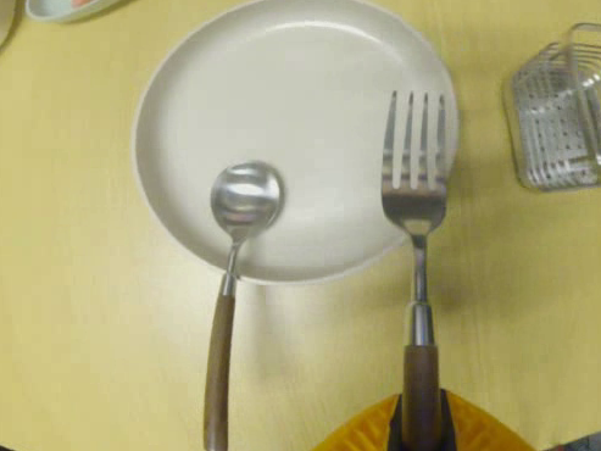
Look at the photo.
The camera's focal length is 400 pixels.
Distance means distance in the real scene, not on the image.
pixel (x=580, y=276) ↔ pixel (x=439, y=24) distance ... 24.7 cm
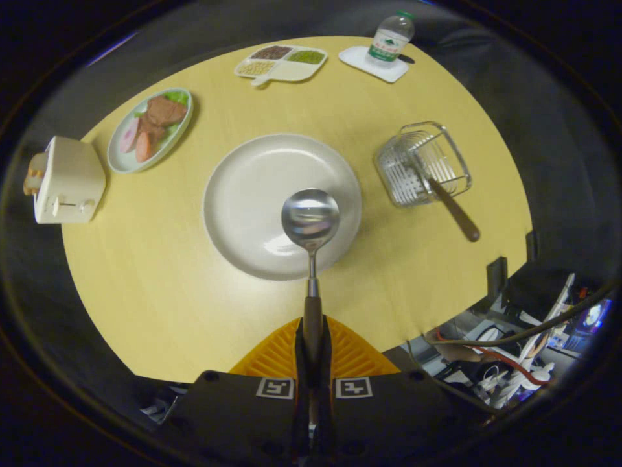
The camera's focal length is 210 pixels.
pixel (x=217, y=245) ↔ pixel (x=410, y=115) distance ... 40.0 cm
